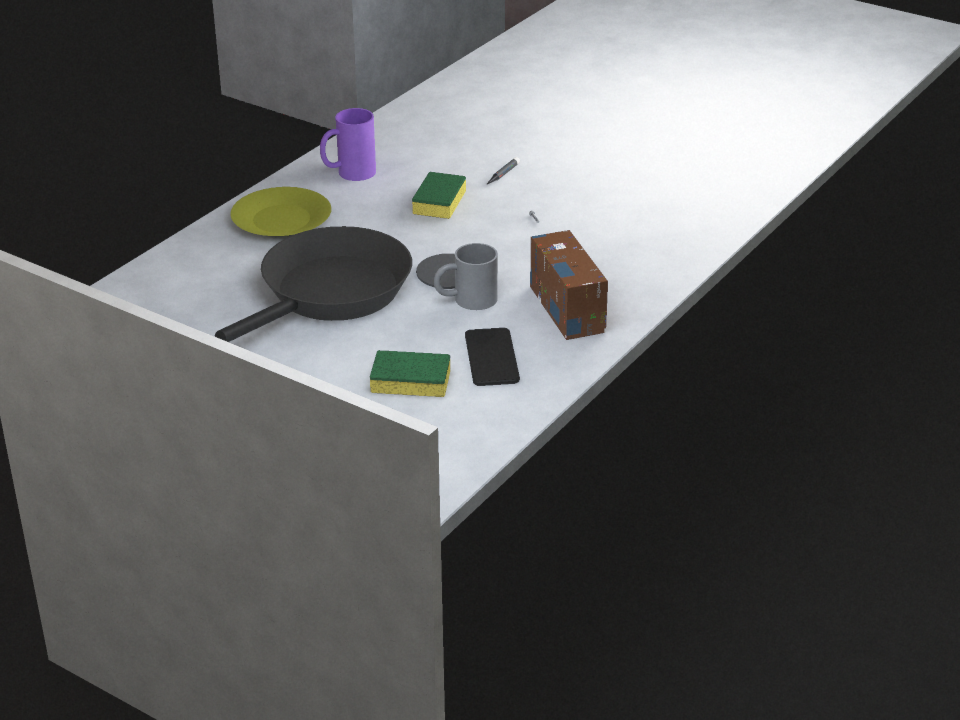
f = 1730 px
**Question:** What is the depth value of the spot at pixel (584,183)? Answer in metres.
**Answer:** In this image, the depth of the spot at pixel (584,183) is roughly 3.05 m.

**Question:** How far off is the marker at (504,170) from whoever took this picture? Answer in metres.
**Answer:** The estimated depth of the marker at (504,170) from the camera is 3.07 m.

**Question:** Straight-line distance, the marker at (504,170) to the phone at (491,356)? Answer in metres.
**Answer:** The 3D distance between the marker at (504,170) and the phone at (491,356) comes to 0.58 m.

**Question:** distance camera the plate at (280,211)
Answer in metres.
**Answer:** From the viewpoint of this photo, the plate at (280,211) is 2.96 m away.

**Question:** does the spot at pixel (754,16) sit closer to the lens than the spot at pixel (587,286) does
(yes/no)
**Answer:** no

